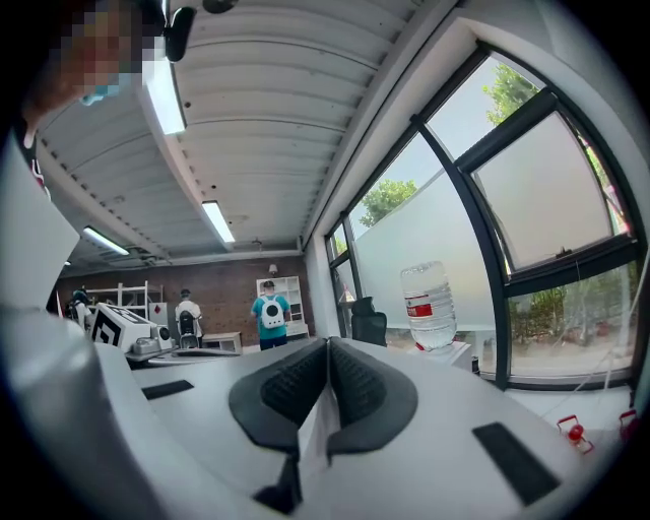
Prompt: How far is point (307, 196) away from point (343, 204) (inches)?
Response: 27.4 inches

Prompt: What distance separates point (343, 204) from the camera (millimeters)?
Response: 2552 millimeters

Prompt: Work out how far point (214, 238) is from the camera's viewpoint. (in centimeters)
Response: 340.1 centimeters

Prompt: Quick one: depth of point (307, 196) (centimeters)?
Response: 267.9 centimeters

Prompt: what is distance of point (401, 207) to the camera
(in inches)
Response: 61.5 inches

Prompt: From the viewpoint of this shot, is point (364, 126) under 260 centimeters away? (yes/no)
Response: yes

